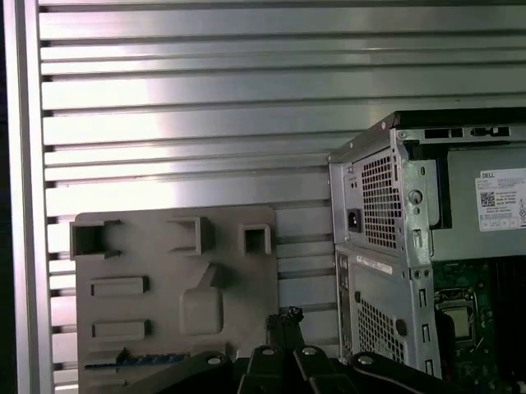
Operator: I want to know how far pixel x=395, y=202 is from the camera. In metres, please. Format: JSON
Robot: {"result_m": 0.223}
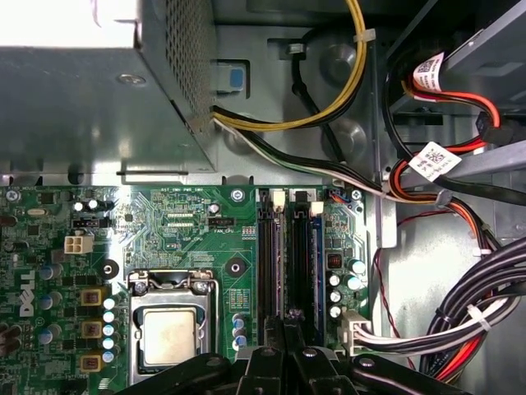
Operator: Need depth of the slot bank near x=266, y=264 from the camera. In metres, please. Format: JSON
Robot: {"result_m": 0.192}
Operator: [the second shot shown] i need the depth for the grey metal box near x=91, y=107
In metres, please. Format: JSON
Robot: {"result_m": 0.087}
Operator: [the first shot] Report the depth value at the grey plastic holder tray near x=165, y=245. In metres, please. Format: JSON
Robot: {"result_m": 0.353}
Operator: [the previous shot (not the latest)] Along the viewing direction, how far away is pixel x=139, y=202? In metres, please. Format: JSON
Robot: {"result_m": 0.360}
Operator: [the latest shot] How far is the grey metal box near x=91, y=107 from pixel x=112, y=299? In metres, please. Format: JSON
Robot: {"result_m": 0.133}
